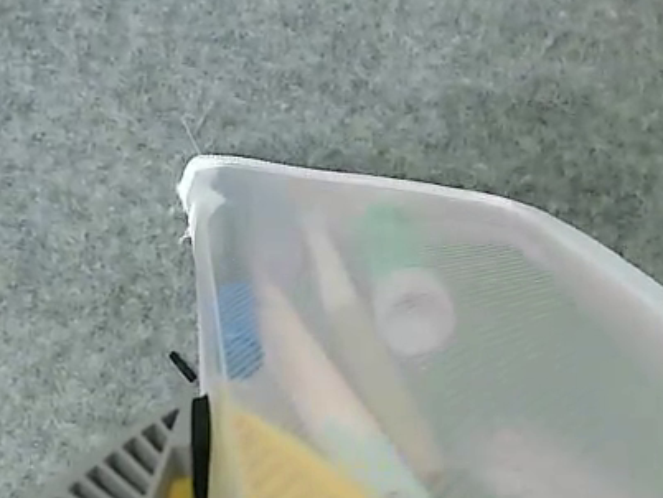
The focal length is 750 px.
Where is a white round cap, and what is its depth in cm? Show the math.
Location: (411, 312)
Opposite edges: (397, 271), (430, 352)
Size in the image = √((430 − 397)² + (352 − 271)²) = 87 px
True size ≈ 2.4 cm
Depth = focal length × true size ÷ size in the image = 750 × 2.4 ÷ 87 = 20.7 cm
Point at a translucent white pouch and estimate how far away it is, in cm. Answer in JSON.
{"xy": [523, 393], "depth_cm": 19.6}
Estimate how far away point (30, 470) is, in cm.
26.7
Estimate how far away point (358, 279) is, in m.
0.203
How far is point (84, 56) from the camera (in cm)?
25.7
